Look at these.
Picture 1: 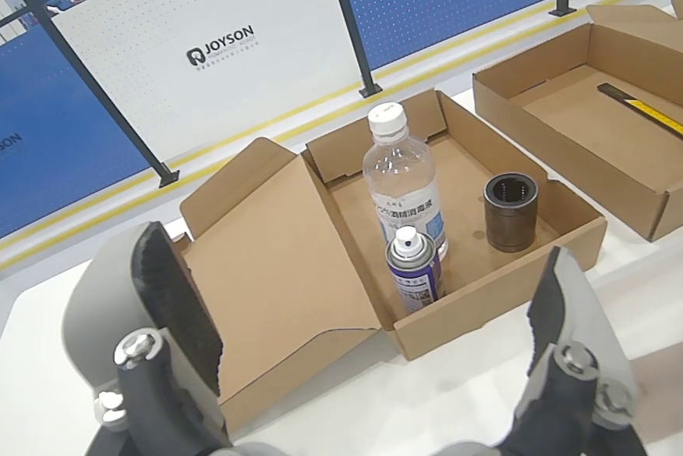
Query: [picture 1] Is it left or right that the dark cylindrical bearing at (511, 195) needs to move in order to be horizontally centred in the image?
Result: Left
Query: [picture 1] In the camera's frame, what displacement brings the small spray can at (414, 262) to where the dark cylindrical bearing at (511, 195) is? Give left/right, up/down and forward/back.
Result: Right: 0.109 m, up: 0.060 m, forward: 0.074 m
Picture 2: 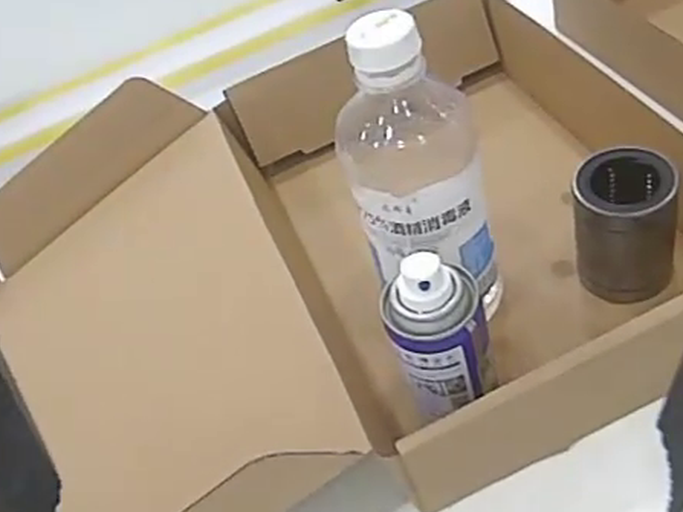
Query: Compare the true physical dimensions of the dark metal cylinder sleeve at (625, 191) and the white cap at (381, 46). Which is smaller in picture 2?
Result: The white cap
